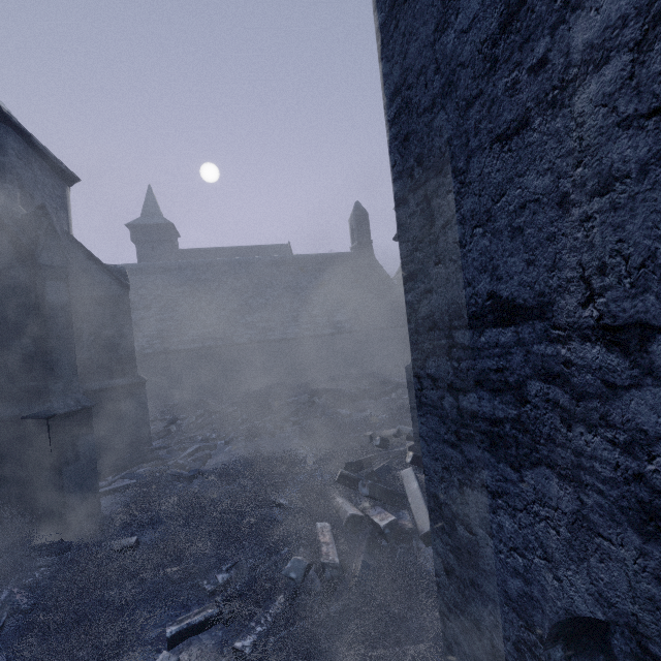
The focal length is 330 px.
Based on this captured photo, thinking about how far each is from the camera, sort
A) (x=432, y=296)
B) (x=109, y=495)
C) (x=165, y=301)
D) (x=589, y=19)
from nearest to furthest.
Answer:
1. (x=589, y=19)
2. (x=432, y=296)
3. (x=109, y=495)
4. (x=165, y=301)

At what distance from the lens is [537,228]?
4.75 feet

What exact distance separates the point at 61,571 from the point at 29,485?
5.78ft

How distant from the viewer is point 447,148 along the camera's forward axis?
197 centimetres

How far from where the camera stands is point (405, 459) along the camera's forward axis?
6.71 m

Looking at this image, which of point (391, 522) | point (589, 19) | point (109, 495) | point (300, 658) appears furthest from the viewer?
point (109, 495)

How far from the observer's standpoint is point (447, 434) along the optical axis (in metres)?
2.30

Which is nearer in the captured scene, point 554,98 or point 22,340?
point 554,98

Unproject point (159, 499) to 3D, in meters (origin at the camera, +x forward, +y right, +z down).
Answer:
(6.13, -3.17, 3.13)

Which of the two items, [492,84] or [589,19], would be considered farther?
[492,84]

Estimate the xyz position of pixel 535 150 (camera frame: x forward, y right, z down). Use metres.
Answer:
(1.42, 0.88, -0.77)

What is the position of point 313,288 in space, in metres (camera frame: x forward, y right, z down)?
(22.83, -1.18, -2.89)

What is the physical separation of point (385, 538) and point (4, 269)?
706 cm

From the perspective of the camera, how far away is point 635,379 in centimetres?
114

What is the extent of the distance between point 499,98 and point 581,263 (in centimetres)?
91

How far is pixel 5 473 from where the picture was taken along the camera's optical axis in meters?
5.27

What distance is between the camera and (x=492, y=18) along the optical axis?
156cm

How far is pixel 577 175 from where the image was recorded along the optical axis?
126cm

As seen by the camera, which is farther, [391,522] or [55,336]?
[55,336]

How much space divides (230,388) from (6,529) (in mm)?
13419

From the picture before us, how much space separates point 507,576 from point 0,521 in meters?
7.12

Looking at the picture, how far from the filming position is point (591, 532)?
1.36 metres

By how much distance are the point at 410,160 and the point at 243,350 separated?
56.8 ft
